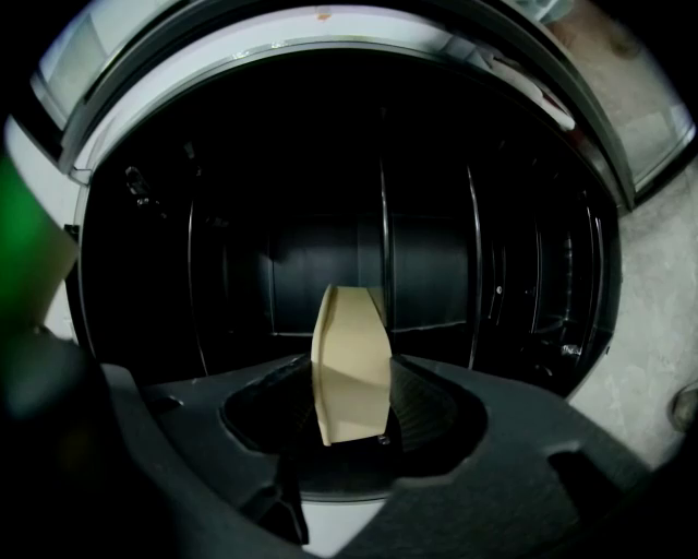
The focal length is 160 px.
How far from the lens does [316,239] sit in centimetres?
33.9

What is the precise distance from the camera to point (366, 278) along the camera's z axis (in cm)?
34.5

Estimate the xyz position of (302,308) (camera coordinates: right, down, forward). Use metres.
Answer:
(-0.105, 0.068, 0.350)

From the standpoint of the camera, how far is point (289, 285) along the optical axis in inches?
13.63

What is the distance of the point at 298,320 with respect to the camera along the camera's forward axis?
0.35 m

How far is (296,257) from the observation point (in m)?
0.34

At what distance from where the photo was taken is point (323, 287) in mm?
347

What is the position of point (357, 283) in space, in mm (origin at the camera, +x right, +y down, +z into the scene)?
(14, 13, 346)

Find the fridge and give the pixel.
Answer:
(381, 219)

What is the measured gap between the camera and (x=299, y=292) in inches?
13.69

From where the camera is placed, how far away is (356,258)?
1.125 ft

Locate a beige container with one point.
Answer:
(350, 366)
